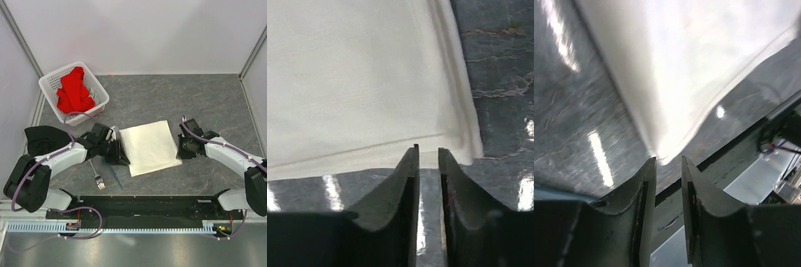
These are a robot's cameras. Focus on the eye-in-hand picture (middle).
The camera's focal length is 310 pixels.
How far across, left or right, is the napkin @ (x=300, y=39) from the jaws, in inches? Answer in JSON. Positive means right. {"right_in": -2.7}
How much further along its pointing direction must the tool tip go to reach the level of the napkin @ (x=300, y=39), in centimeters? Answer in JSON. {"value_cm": 5.8}
